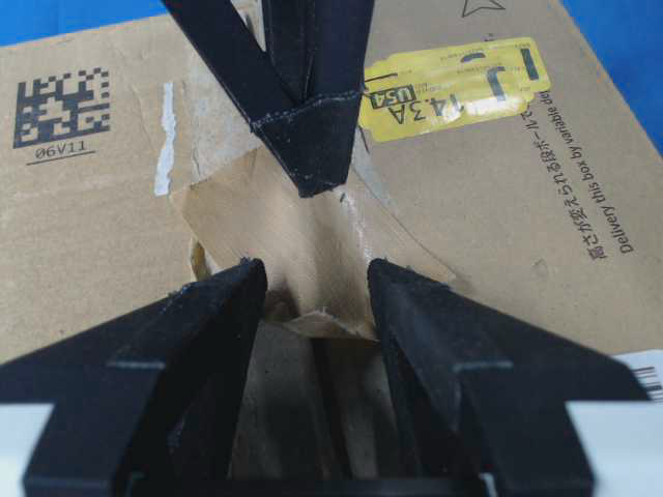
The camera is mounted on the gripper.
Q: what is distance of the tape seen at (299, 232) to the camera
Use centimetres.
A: 17.6 cm
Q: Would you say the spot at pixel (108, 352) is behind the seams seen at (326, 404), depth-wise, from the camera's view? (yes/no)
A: no
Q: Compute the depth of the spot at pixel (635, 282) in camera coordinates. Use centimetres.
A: 16.2 cm
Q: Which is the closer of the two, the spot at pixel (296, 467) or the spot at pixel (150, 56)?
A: the spot at pixel (296, 467)
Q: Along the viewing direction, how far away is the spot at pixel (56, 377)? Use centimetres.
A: 7.9 cm
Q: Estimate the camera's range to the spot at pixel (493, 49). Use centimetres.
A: 21.0 cm
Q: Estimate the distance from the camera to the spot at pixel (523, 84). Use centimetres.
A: 20.1 cm
